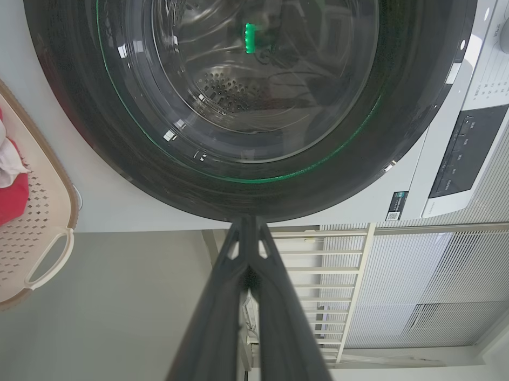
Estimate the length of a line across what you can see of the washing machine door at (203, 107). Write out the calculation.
Actual size: about 48.0 cm
Edge pixels: (63, 107), (439, 107)
Size in the image = 439 - 63 = 376 px
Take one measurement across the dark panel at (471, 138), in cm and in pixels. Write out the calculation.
Actual size: about 15.5 cm
Edge pixels: (446, 195), (485, 108)
Size in the image = sqrt((485 - 446)^2 + (195 - 108)^2) = 95 px
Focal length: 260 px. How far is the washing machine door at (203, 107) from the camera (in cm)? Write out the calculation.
Distance = focal length * actual size / size in the image = 260 * 48.0 / 376 = 33.2 cm
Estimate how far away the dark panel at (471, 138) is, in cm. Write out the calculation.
Distance = focal length * actual size / size in the image = 260 * 15.5 / 95 = 42.4 cm
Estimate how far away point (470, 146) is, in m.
0.404
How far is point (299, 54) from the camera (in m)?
0.360
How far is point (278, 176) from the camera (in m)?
0.399
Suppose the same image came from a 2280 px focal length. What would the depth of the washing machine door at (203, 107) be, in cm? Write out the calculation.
Distance = focal length * actual size / size in the image = 2280 * 48.0 / 376 = 291.1 cm
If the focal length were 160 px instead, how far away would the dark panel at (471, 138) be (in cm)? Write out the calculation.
Distance = focal length * actual size / size in the image = 160 * 15.5 / 95 = 26.1 cm
